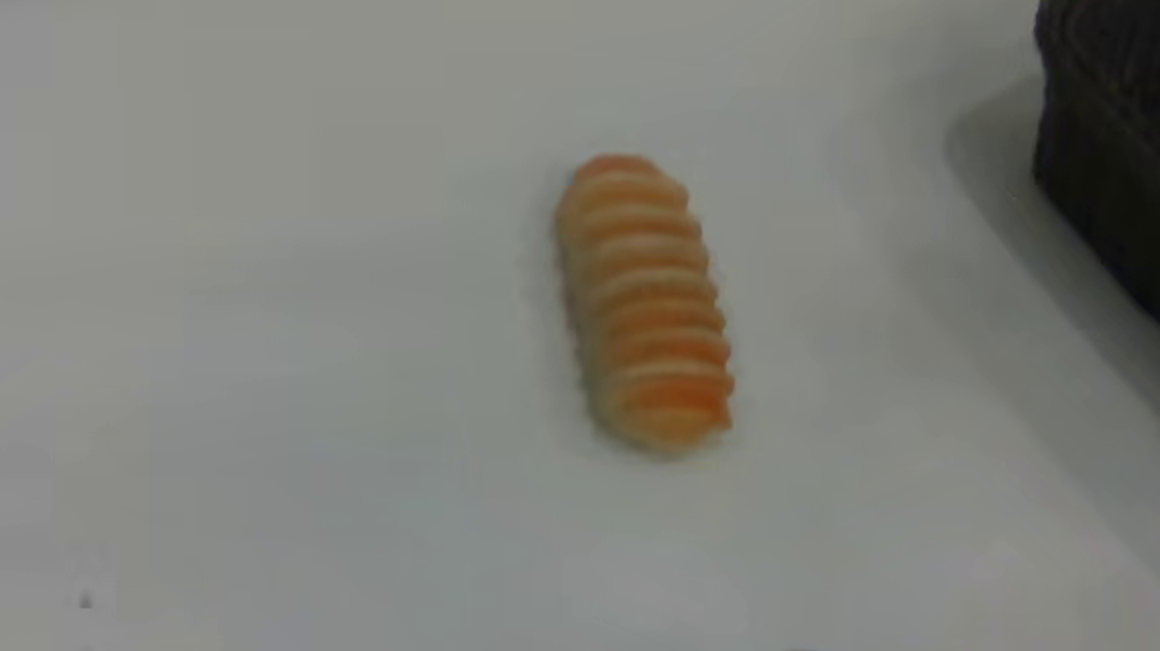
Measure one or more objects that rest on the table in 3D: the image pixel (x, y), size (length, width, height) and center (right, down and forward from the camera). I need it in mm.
1. orange ridged bread toy: [650, 326], [141, 59, 39], [27, -8, 550] mm

